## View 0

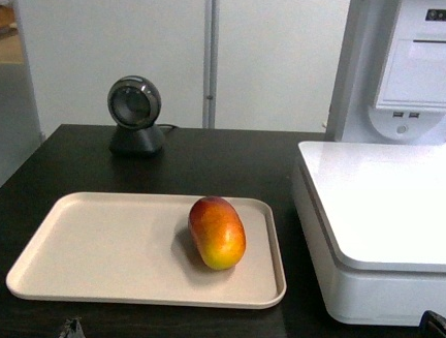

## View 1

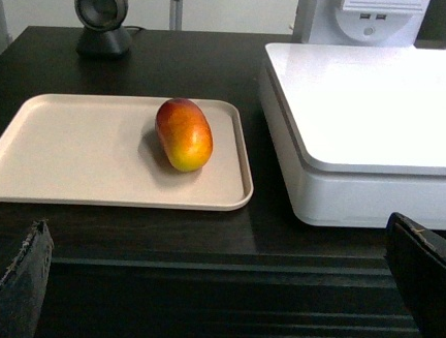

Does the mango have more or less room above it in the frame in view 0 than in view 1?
more
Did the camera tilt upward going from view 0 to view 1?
no
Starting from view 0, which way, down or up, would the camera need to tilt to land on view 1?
down
